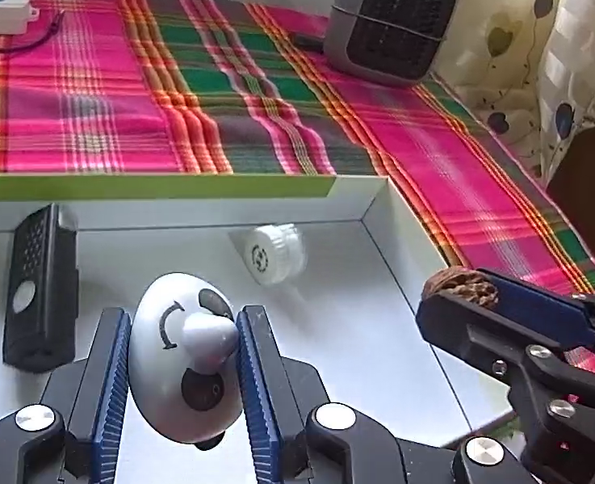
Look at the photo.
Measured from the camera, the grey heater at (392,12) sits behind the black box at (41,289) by 25 cm.
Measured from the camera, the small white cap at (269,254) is 23 cm away.
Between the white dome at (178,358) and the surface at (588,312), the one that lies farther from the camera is the surface at (588,312).
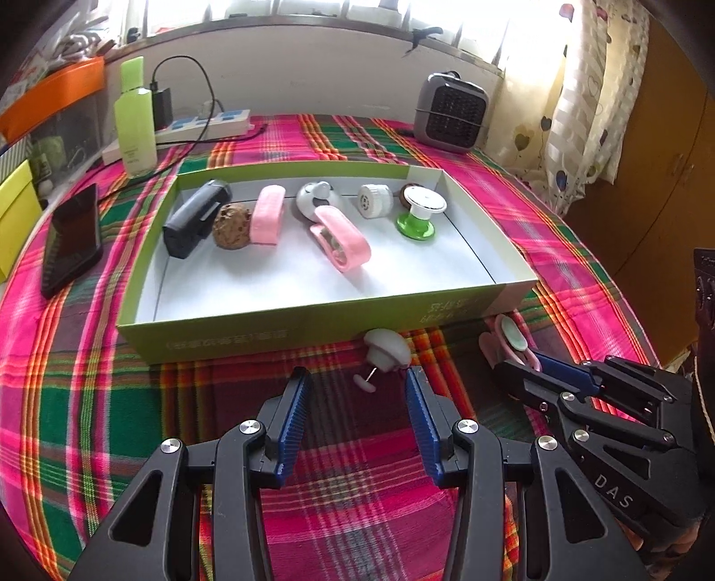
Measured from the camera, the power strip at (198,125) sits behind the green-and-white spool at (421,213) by 9 cm.
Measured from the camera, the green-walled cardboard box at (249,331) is 11 cm away.
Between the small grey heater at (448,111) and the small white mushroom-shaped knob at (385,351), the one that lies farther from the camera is the small grey heater.
